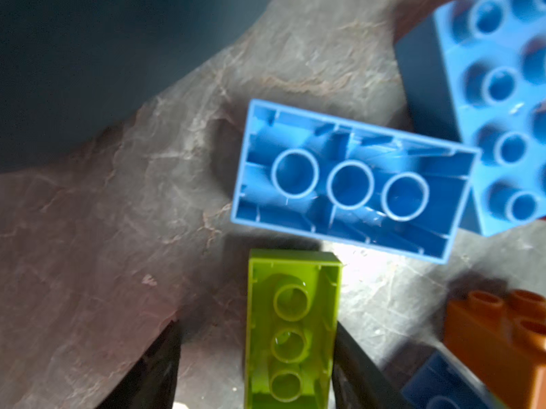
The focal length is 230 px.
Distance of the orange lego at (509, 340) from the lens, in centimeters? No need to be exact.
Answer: 8 cm.
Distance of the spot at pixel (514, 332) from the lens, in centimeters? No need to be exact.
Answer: 8 cm.
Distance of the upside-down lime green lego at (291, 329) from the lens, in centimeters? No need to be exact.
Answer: 8 cm.
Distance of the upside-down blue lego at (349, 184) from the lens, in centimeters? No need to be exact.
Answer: 7 cm.
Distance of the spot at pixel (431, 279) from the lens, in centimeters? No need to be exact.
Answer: 10 cm.
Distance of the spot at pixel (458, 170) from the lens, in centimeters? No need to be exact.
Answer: 7 cm.
